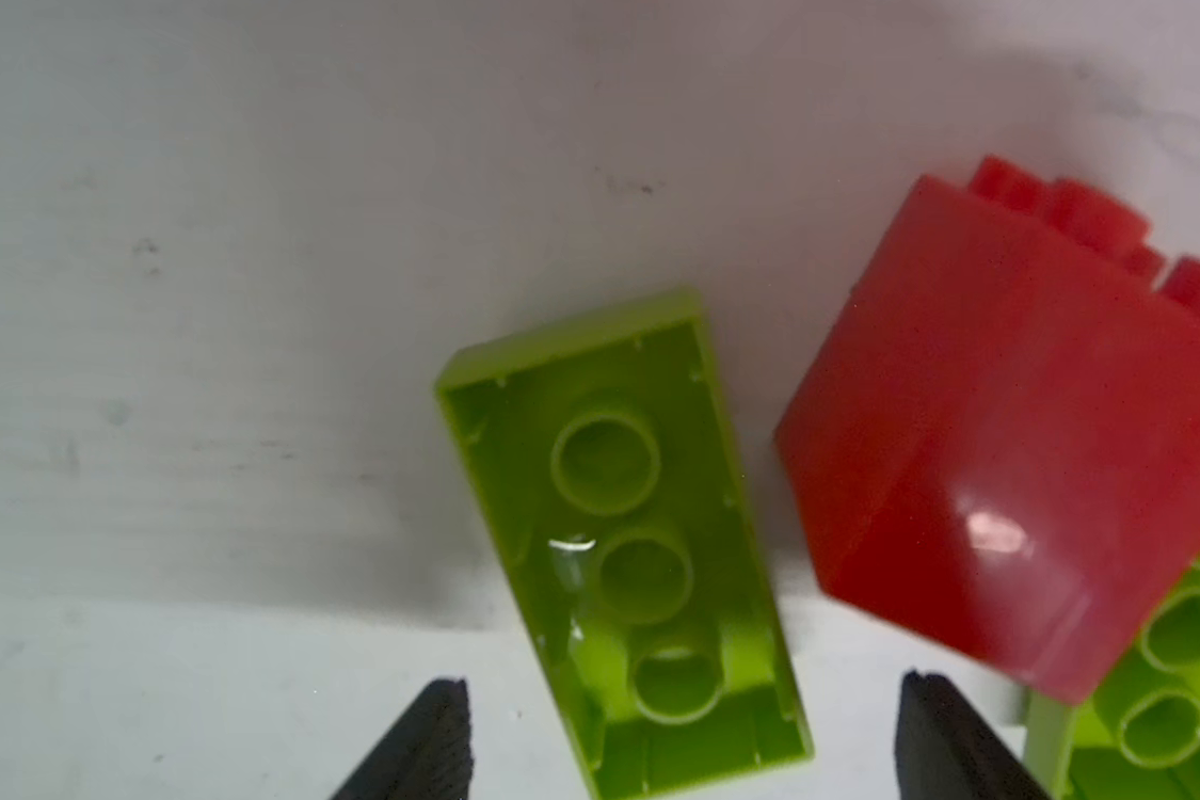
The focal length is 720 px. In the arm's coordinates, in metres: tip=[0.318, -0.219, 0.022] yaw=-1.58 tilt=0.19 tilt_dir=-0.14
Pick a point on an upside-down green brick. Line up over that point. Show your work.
Upside-down green brick: at (623, 544)
Where the gripper would land: (684, 703)
Gap right in the picture ≈ -0.008 m
Gap up in the picture ≈ 0.023 m
Picture right, in the arm's axes = (cos(yaw), sin(yaw)) = (cos(-1.58), sin(-1.58)) = (-0.009, -1.000)
Picture up, in the arm's axes = (-sin(yaw), cos(yaw)) = (1.000, -0.009)
Move = gap right × picture right + gap up × picture up = -0.008 × (-0.009, -1.000) + 0.023 × (1.000, -0.009) = (0.023, 0.008) m
Goal = tip + move = (0.318, -0.219) + (0.023, 0.008) = (0.341, -0.211) m
Distance to move = √(0.023² + 0.008²) = 0.024 m
Already lined up (within 0.02 m)? 0.024 ≥ 0.02, so no
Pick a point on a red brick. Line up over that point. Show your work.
Red brick: at (1033, 432)
Where the gripper would land: (684, 703)
Gap right in the picture ≈ 0.032 m
Gap up in the picture ≈ 0.047 m
Picture right, in the arm's axes = (cos(yaw), sin(yaw)) = (cos(-1.58), sin(-1.58)) = (-0.009, -1.000)
Picture up, in the arm's axes = (-sin(yaw), cos(yaw)) = (1.000, -0.009)
Move = gap right × picture right + gap up × picture up = 0.032 × (-0.009, -1.000) + 0.047 × (1.000, -0.009) = (0.047, -0.032) m
Goal = tip + move = (0.318, -0.219) + (0.047, -0.032) = (0.365, -0.251) m
Distance to move = √(0.047² + (-0.032)²) = 0.057 m
Already lined up (within 0.02 m)? 0.057 ≥ 0.02, so no
